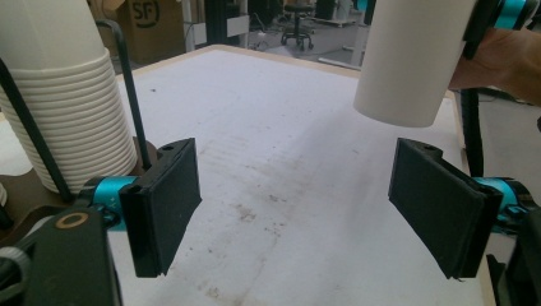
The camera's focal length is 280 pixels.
Query: Is the cup at (405,58) less than 330mm out from the lens?
[A] Yes
[B] No
Result: A
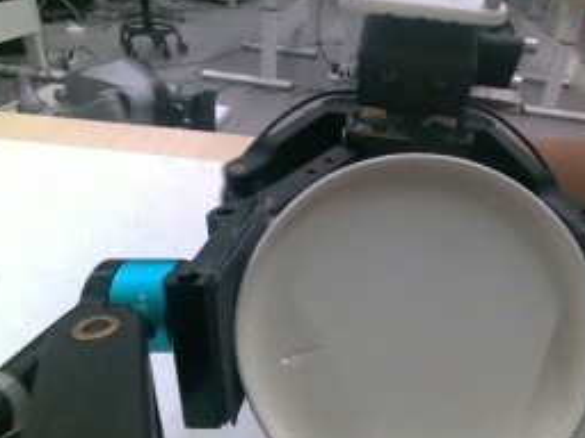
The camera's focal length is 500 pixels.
Query: Is the cup at (417,331) less than 200mm out from the lens?
[A] Yes
[B] No
Result: A
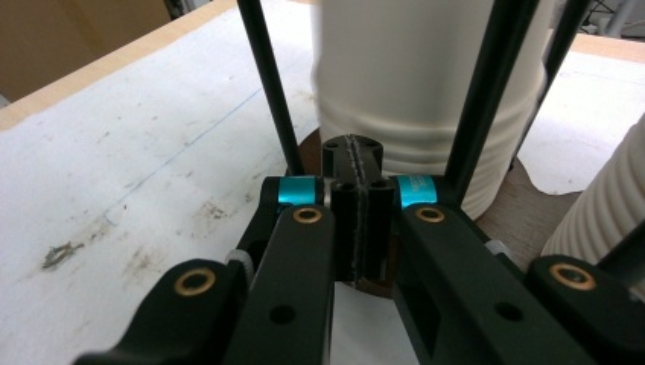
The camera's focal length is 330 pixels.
Query: Is the surface at (137,174) less than 290mm out from the lens?
[A] No
[B] Yes
Result: B
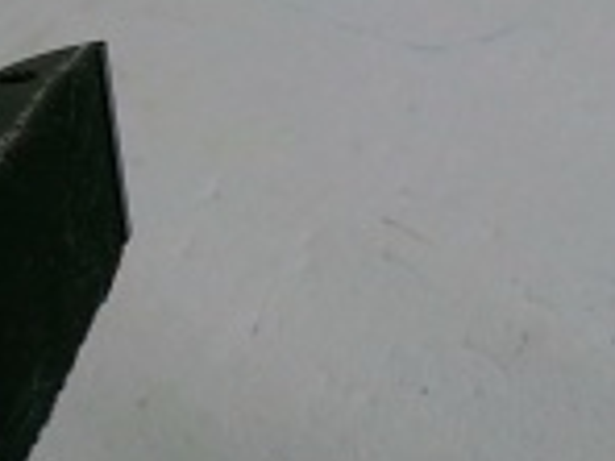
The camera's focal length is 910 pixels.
Query: Is the surface at (247,438) less than 400mm out from the lens?
[A] No
[B] Yes
Result: B
